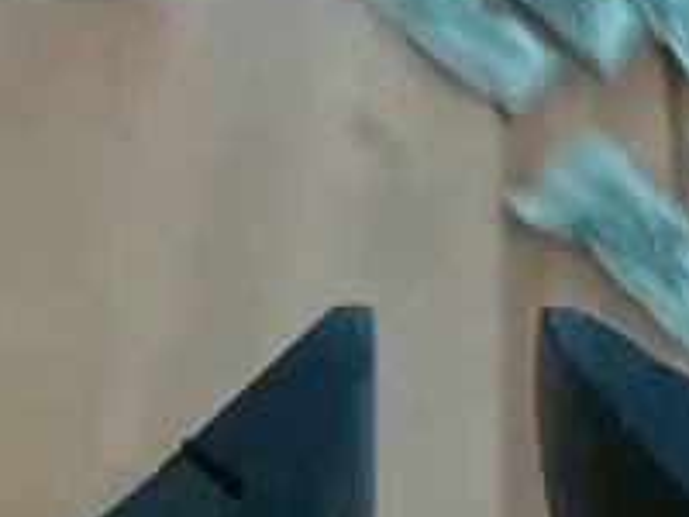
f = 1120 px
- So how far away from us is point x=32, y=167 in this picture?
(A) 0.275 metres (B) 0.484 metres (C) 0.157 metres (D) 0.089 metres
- (A) 0.275 metres
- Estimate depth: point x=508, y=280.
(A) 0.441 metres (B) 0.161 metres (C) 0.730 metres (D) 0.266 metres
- (D) 0.266 metres
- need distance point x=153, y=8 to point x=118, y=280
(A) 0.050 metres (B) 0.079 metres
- (B) 0.079 metres
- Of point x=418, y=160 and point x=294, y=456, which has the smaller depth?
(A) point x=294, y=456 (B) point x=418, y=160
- (A) point x=294, y=456
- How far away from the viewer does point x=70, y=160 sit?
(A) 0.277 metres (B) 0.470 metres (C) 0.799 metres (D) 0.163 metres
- (A) 0.277 metres
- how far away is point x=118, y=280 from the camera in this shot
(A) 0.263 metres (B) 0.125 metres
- (A) 0.263 metres
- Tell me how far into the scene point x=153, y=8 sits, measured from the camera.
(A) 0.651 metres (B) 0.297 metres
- (B) 0.297 metres
